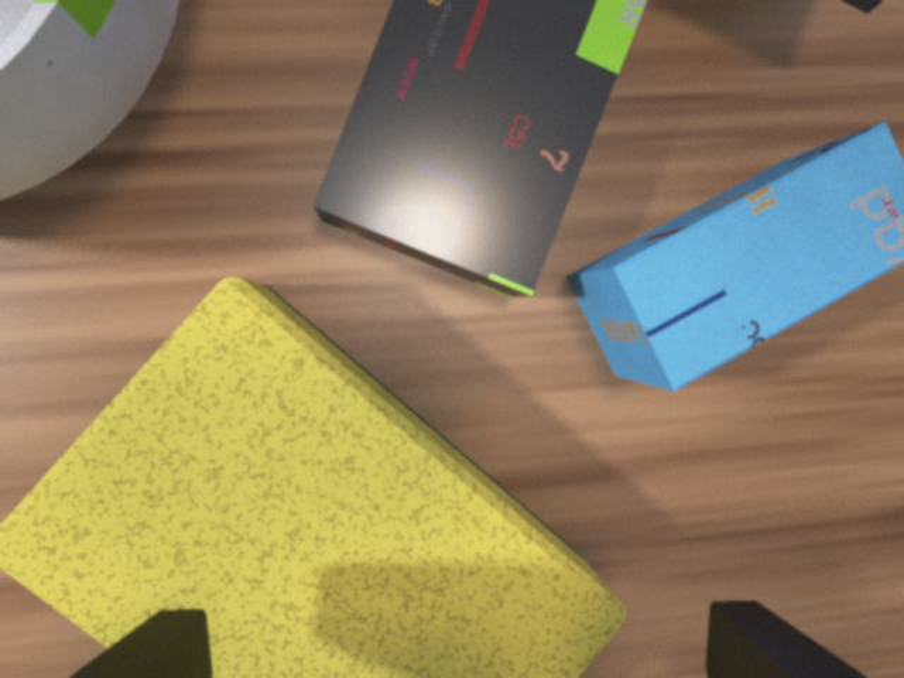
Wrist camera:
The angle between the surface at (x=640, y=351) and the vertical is 0°.
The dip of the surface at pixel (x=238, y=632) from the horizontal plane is 0°.
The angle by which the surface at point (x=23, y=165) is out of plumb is 8°.
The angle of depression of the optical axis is 83°.
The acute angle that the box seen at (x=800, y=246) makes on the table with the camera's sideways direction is 28°.
